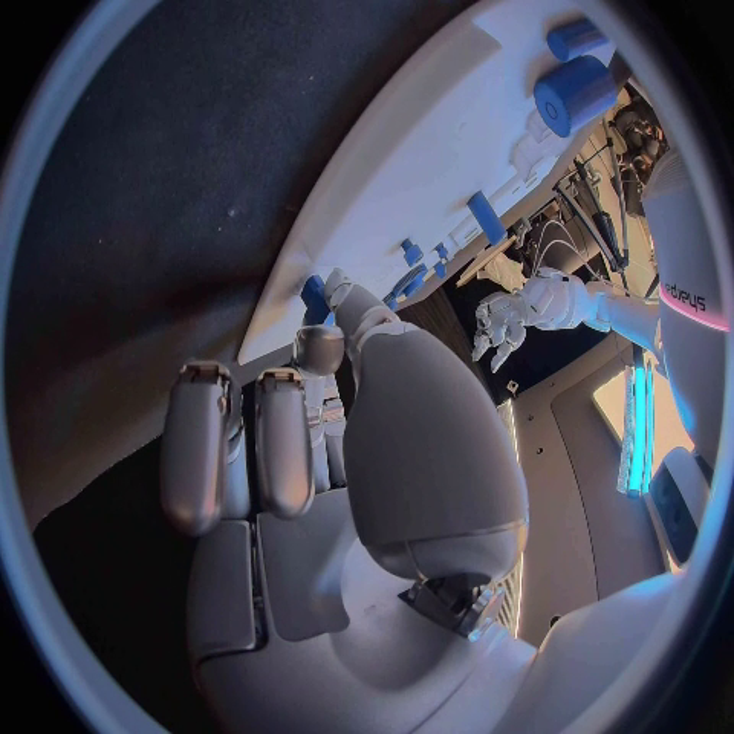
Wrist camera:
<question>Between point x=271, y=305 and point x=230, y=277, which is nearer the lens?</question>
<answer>point x=230, y=277</answer>
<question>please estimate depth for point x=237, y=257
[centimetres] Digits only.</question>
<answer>7.7</answer>
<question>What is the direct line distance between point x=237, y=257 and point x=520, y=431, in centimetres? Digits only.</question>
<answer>281.3</answer>
